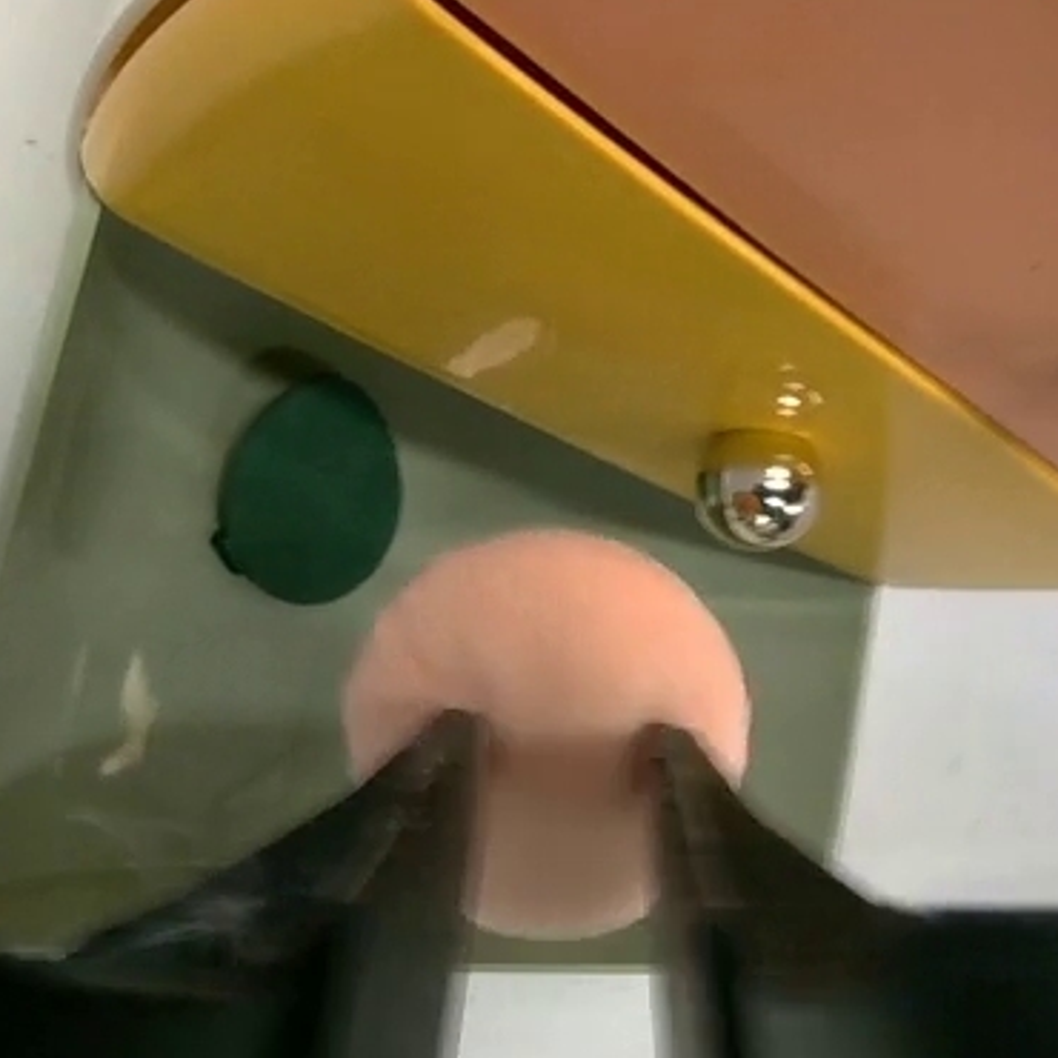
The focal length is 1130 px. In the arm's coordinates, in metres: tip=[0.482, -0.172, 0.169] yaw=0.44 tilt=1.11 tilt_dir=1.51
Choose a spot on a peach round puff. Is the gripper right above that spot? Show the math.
Peach round puff: pixel (547, 681)
Spot straight below the gripper: (557, 745)
Gap right in the image ≈ -0.008 m
Gap up in the image ≈ 0.009 m
Image right, in the arm's axes = (cos(yaw), sin(yaw)) = (cos(0.44), sin(0.44)) = (0.905, 0.426)
Image up, in the arm's axes = (-sin(yaw), cos(yaw)) = (-0.426, 0.905)
Move = gap right * image right + gap up * image up = -0.008 * (0.905, 0.426) + 0.009 * (-0.426, 0.905) = (-0.011, 0.005) m
Target = tip + move = (0.482, -0.172) + (-0.011, 0.005) = (0.471, -0.167) m
Distance to move = sqrt((-0.011)^2 + 0.005^2) = 0.012 m
Lined up (within 0.02 m)? 0.012 < 0.02, so yes
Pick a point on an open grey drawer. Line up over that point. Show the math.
Open grey drawer: pixel (61, 724)
Spot straight below the gripper: (557, 745)
Gap right in the image ≈ -0.025 m
Gap up in the image ≈ -0.002 m
Image right, in the arm's axes = (cos(yaw), sin(yaw)) = (cos(0.44), sin(0.44)) = (0.905, 0.426)
Image up, in the arm's axes = (-sin(yaw), cos(yaw)) = (-0.426, 0.905)
Move = gap right * image right + gap up * image up = -0.025 * (0.905, 0.426) + (-0.002) * (-0.426, 0.905) = (-0.022, -0.012) m
Target = tip + move = (0.482, -0.172) + (-0.022, -0.012) = (0.460, -0.184) m
Distance to move = sqrt((-0.022)^2 + (-0.012)^2) = 0.025 m
Already lined up (within 0.02 m)? 0.025 >= 0.02, so no
